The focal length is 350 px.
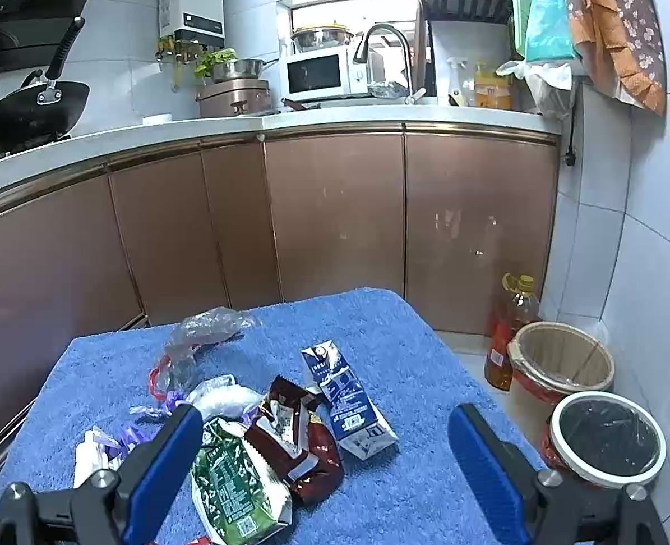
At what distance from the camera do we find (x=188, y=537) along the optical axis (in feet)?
0.64

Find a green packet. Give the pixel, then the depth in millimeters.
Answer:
(236,489), 218 millimeters

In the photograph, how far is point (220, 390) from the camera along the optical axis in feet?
1.06

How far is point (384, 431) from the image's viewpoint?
0.26 meters

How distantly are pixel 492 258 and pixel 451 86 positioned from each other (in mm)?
805

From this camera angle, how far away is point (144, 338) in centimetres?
47.6

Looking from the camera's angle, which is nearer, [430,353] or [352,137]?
[430,353]

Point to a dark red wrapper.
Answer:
(303, 444)

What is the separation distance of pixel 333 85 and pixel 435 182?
0.80 metres

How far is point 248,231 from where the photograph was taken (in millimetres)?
1033

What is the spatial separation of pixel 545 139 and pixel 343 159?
60.5 centimetres

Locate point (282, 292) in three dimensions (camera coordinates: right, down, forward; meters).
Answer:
(-0.194, 0.074, 1.272)

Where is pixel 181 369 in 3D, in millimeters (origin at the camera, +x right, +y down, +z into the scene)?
(-183, 112, 369)

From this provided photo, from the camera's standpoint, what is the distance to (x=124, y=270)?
596 mm

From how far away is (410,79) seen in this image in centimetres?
123.5

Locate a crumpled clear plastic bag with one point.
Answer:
(202, 338)

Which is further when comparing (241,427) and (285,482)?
(241,427)

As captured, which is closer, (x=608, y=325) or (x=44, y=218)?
(x=44, y=218)

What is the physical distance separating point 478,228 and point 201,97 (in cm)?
126.9

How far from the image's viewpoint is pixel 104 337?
48.2 centimetres
